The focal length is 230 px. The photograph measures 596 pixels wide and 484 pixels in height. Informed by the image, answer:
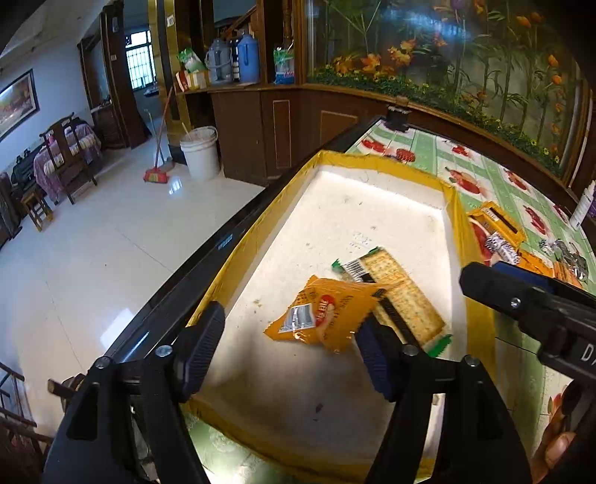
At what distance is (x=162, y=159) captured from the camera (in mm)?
1982

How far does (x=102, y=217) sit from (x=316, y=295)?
2186 mm

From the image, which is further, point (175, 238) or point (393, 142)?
point (175, 238)

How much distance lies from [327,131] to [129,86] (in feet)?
10.24

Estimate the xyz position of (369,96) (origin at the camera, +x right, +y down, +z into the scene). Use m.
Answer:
(0.439, -0.786, 0.980)

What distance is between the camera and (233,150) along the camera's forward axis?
5.029 ft

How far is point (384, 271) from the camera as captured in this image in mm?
170

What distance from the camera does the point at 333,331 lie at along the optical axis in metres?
0.11

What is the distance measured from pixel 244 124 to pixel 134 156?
2.10m

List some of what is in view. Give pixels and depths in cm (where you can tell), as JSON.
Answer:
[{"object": "clear cracker pack", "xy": [399, 295]}, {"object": "orange snack packet", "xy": [325, 317], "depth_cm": 12.0}]

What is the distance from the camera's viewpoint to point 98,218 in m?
1.53

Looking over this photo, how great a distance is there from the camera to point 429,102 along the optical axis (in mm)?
882

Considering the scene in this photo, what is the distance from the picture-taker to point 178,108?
61.63 inches

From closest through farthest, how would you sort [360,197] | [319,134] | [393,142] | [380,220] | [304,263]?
[304,263]
[380,220]
[360,197]
[393,142]
[319,134]

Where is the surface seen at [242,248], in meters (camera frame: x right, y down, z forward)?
(-0.032, 0.003, 0.164)

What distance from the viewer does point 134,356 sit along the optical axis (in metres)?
0.14

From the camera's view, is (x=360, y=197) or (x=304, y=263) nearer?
(x=304, y=263)

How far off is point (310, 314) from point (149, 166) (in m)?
2.67
